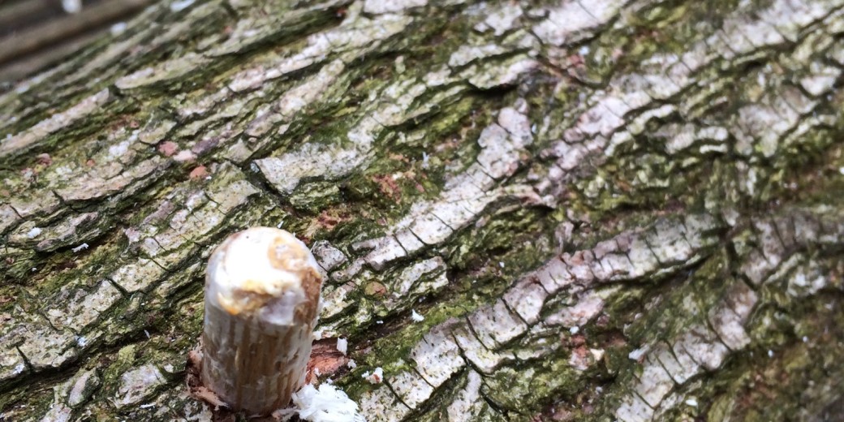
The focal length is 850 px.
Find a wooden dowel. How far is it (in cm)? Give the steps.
Position in the image: (259, 318)
Opposite edges: (249, 415), (269, 229)
Apparent span = sqrt((269 - 249)^2 + (415 - 229)^2) = 187 px
True span ≈ 1.3 cm
Depth = focal length * true span / apparent span = 850 * 1.3 / 187 = 5.9 cm
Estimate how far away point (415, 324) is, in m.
0.079
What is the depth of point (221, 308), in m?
0.058
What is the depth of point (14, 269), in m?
0.077
